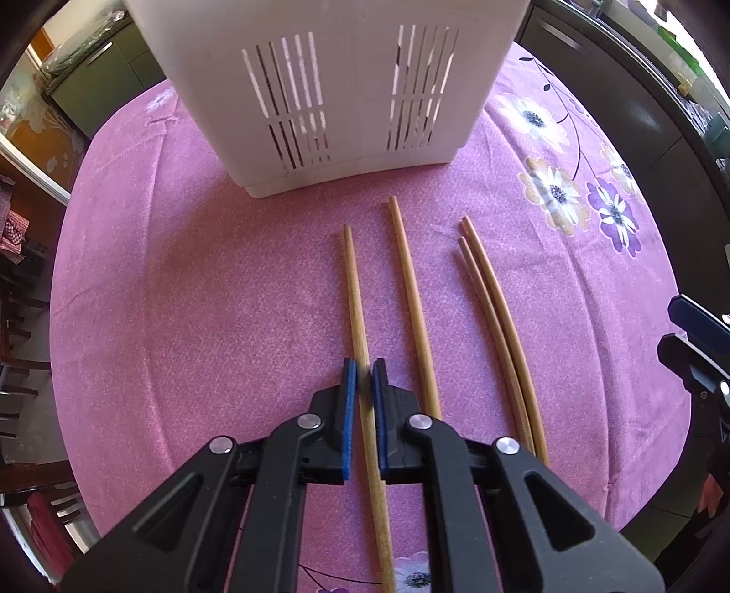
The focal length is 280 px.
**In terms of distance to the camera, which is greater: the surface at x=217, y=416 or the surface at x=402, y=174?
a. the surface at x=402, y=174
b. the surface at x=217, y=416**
a

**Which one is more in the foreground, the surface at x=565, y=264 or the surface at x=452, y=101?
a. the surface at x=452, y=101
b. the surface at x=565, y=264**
a

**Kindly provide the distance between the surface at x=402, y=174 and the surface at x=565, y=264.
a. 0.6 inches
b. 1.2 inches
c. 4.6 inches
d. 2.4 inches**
c

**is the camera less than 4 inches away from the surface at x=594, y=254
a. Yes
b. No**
b

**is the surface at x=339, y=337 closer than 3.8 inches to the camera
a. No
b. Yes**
a

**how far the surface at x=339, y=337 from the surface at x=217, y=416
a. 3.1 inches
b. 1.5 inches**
a

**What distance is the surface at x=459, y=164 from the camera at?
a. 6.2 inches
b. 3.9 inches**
a

